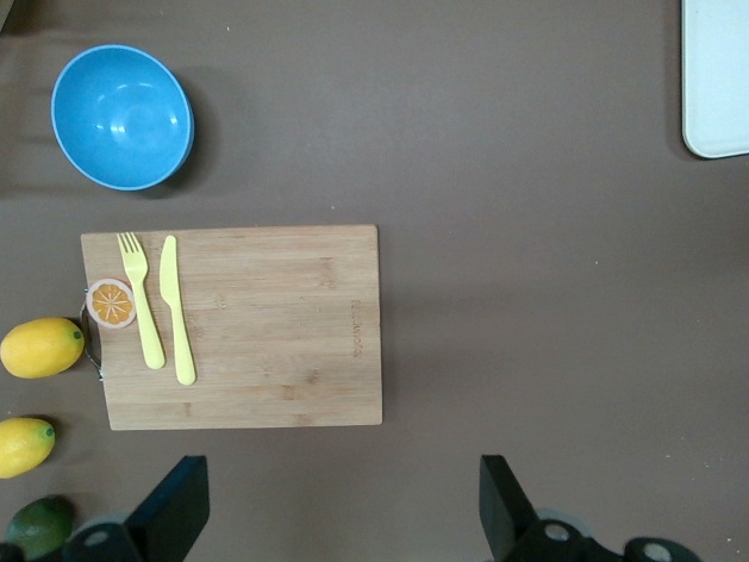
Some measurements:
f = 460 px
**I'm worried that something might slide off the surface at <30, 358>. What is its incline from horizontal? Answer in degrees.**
10°

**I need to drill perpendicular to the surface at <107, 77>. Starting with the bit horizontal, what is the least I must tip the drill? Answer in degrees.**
37°

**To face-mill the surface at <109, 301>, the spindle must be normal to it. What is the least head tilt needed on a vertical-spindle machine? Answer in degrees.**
2°

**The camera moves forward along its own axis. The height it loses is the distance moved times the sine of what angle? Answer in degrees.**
80°

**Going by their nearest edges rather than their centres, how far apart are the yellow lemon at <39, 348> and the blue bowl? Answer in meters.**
0.16 m

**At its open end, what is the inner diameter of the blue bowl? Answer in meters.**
0.13 m

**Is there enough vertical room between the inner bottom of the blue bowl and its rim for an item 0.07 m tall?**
nope

